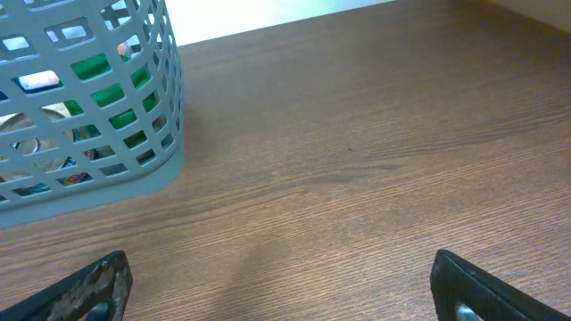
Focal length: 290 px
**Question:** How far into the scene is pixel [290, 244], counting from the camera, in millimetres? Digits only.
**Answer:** 245

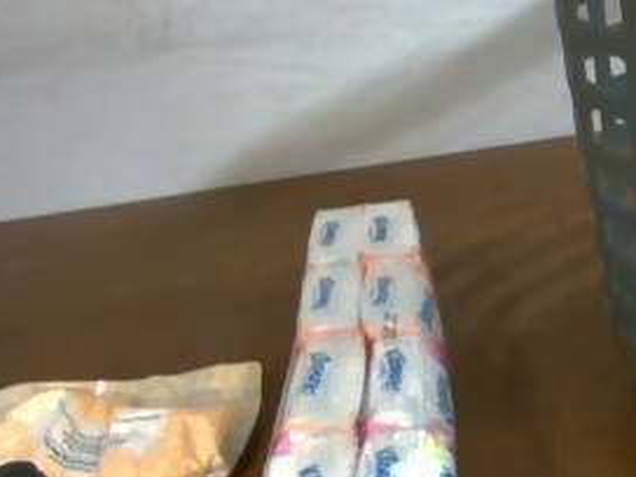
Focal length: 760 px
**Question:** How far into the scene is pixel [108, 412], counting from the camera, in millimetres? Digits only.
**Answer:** 384

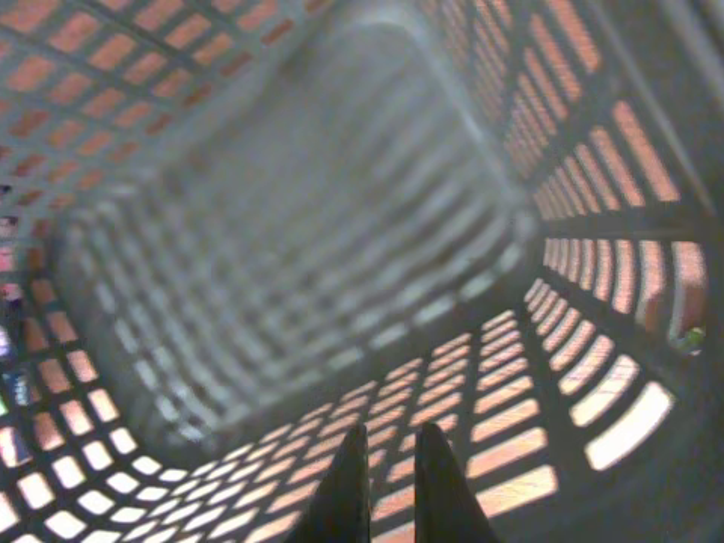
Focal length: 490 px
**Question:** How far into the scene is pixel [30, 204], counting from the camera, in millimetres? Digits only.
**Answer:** 389

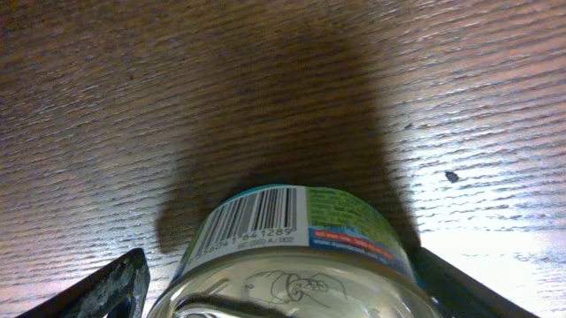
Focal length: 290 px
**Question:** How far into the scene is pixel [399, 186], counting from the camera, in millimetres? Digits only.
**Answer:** 86

